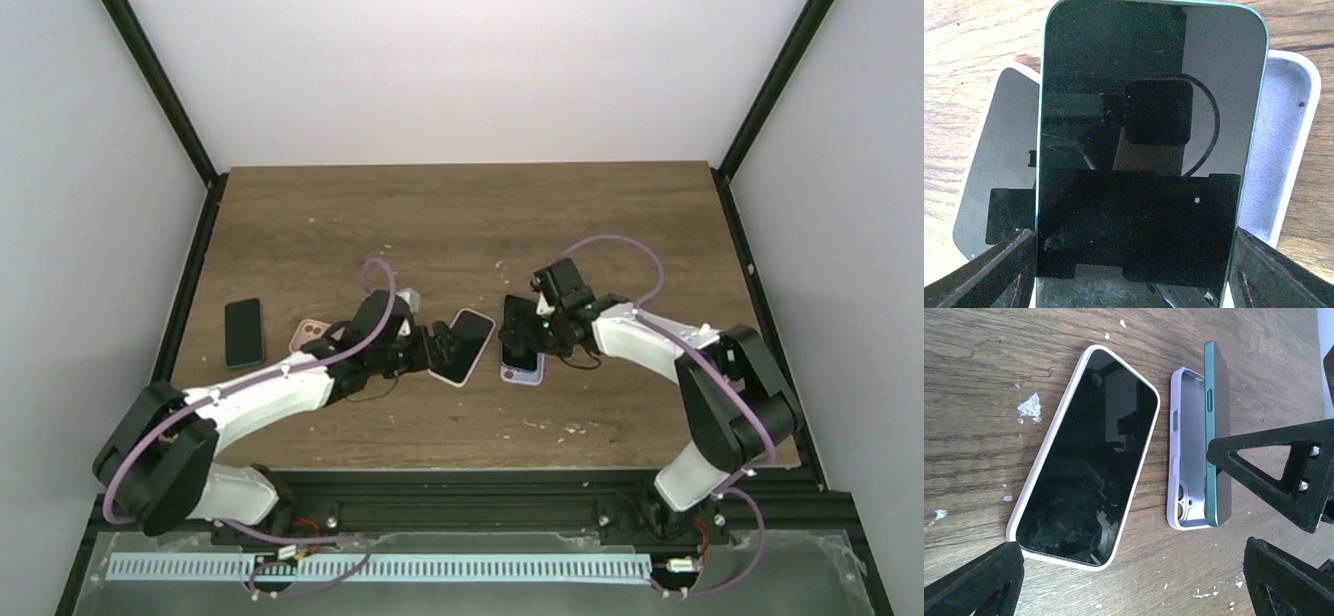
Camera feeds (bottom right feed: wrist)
Operator: Nearer to camera: the green phone located at (1216, 435), or the wooden bench located at (981, 384)?
Robot: wooden bench
Operator: How far does the white-cased phone located at (1087, 458) extend at its longest? [inches]
Robot: 6.0
Operator: Depth reading at the white-cased phone located at (1087, 458)? [inches]
Robot: 6.7
